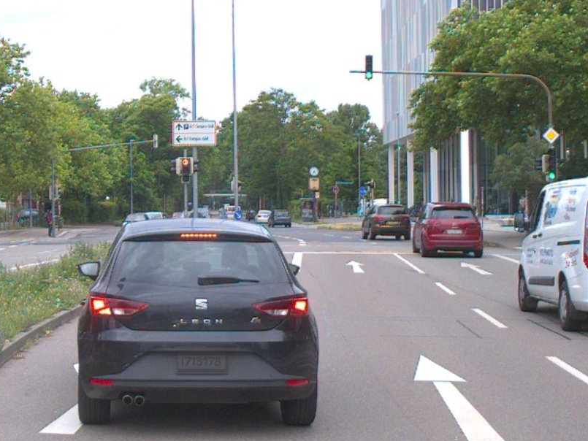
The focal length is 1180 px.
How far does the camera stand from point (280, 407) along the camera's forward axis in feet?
25.1

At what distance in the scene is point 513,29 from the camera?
46001 millimetres

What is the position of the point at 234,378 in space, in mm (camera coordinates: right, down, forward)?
(-380, 968, 7566)

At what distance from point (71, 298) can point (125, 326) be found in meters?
10.6

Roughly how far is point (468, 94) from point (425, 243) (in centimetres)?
1272

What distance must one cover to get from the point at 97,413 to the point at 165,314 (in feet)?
2.65

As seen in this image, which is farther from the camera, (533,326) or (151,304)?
(533,326)

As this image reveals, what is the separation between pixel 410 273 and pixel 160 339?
67.5 ft

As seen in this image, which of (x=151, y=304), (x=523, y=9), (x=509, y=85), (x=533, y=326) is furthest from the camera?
(x=523, y=9)

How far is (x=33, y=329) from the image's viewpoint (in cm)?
1390

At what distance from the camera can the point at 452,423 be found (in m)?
8.97

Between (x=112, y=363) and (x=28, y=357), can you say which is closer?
(x=112, y=363)

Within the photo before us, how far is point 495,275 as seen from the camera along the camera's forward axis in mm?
27546

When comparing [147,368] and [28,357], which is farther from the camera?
[28,357]

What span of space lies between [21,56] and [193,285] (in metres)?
73.1

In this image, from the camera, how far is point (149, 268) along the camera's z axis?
763cm

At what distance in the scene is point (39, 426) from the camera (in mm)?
8315

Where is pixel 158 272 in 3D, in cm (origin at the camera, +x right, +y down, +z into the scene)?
(-87, 32, 757)

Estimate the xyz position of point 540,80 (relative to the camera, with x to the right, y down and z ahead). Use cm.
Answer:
(904, -490, 4429)

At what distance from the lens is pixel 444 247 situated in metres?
35.3

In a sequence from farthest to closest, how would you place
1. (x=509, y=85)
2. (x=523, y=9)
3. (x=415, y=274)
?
(x=523, y=9)
(x=509, y=85)
(x=415, y=274)

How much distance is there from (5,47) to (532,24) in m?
43.1

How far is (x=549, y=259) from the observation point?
55.9 ft
